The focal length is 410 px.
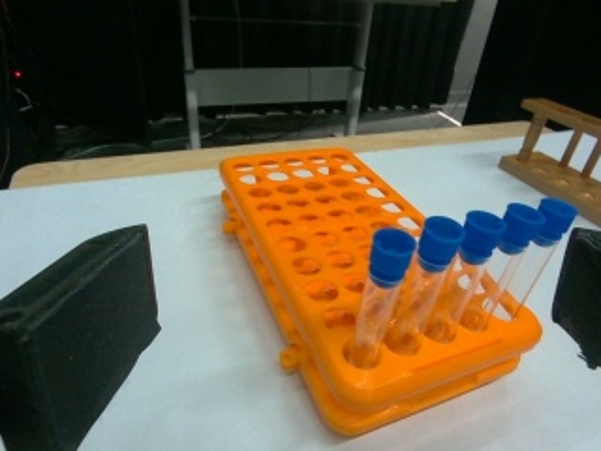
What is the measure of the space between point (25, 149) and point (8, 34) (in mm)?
602

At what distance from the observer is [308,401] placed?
22.2 centimetres

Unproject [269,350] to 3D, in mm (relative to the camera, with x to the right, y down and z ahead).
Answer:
(-19, 76, 249)

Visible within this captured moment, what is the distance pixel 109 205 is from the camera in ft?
1.21

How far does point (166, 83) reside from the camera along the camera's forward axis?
209.4 centimetres

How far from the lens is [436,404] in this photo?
0.735ft

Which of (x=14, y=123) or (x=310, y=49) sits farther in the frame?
(x=310, y=49)

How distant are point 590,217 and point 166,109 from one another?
2.11 m

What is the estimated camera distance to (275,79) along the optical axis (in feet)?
5.85

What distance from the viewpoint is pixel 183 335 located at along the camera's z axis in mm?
254

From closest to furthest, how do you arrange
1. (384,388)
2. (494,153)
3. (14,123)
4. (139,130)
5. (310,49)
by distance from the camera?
1. (384,388)
2. (494,153)
3. (14,123)
4. (139,130)
5. (310,49)

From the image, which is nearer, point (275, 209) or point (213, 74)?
point (275, 209)

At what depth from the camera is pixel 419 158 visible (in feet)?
1.66

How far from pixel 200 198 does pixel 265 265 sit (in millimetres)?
162

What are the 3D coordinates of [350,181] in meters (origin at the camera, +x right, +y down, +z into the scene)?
(0.041, -0.036, 0.336)

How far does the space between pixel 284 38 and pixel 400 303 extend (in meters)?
2.12

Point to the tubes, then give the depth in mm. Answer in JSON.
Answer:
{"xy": [455, 239], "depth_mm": 153}

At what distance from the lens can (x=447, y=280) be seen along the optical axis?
0.19 meters
